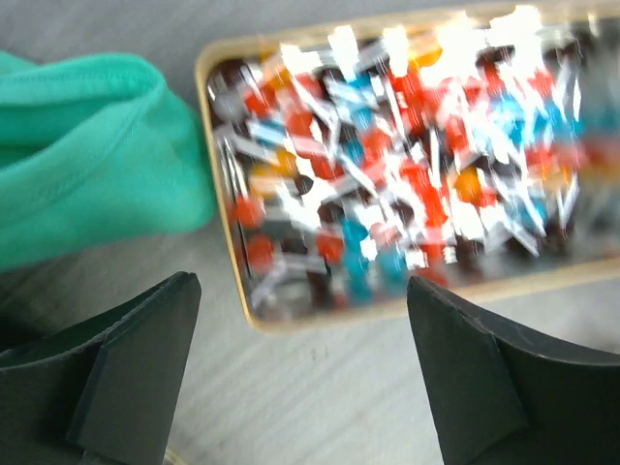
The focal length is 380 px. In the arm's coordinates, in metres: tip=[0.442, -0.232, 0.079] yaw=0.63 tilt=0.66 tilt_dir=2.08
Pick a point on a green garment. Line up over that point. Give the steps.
Green garment: at (104, 164)
Where the gripper would land: (294, 248)
Gap right in the picture ≈ -0.071 m
Gap up in the picture ≈ 0.045 m
Picture right, in the arm's axes = (cos(yaw), sin(yaw)) = (cos(0.63), sin(0.63)) = (0.808, 0.589)
Picture up, in the arm's axes = (-sin(yaw), cos(yaw)) = (-0.589, 0.808)
Move = gap right × picture right + gap up × picture up = -0.071 × (0.808, 0.589) + 0.045 × (-0.589, 0.808) = (-0.084, -0.005) m
Target = tip + move = (0.442, -0.232) + (-0.084, -0.005) = (0.358, -0.237) m
Length of the move = √((-0.084)² + (-0.005)²) = 0.084 m
Lined up to begin with (within 0.02 m)? 0.084 ≥ 0.02, so no
